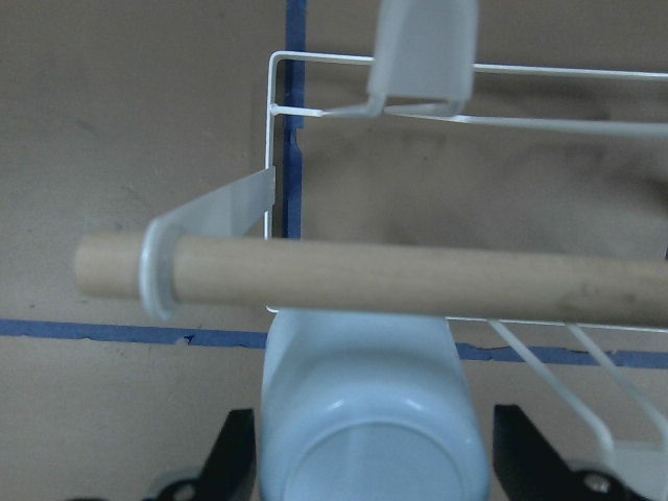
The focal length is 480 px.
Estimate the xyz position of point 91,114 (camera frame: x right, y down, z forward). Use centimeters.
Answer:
(-12.6, -7.1, 24.9)

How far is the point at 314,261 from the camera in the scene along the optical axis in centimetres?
8.7

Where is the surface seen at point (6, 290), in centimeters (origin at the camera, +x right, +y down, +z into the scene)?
(-18.5, 2.2, 27.3)

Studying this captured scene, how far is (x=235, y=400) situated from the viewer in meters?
0.286

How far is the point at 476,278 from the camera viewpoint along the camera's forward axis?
0.087 meters

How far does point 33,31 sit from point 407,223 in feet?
0.696

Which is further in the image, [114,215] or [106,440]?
[106,440]

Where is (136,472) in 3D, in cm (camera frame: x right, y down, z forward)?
(-12.3, 13.6, 29.8)

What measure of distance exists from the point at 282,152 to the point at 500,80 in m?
0.116

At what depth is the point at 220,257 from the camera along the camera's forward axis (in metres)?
0.087

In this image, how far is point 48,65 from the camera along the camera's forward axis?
24.4cm

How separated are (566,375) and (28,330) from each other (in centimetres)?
31.0

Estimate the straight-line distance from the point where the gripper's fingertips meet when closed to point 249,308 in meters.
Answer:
0.130

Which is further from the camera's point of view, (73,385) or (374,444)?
(73,385)

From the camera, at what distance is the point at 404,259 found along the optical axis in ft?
0.289

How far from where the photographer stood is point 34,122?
250 mm

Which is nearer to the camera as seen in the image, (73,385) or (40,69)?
(40,69)

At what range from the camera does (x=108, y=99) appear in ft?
0.811

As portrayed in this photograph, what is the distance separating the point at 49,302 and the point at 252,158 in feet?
0.468

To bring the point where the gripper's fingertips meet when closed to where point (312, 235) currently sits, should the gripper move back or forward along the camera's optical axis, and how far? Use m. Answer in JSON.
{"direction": "forward", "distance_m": 0.101}

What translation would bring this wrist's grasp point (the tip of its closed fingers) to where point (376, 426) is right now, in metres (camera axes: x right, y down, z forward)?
(-0.003, -0.017, -0.047)

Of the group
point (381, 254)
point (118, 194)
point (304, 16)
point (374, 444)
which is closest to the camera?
point (381, 254)

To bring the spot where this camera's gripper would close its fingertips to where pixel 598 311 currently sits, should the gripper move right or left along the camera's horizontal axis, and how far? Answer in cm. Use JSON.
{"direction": "right", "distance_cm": 3.5}

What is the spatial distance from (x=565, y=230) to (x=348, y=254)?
210 millimetres

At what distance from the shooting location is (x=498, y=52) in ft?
0.789

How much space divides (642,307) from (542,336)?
0.658ft

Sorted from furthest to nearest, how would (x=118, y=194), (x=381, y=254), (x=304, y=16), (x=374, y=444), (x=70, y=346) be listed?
(x=70, y=346), (x=118, y=194), (x=304, y=16), (x=374, y=444), (x=381, y=254)
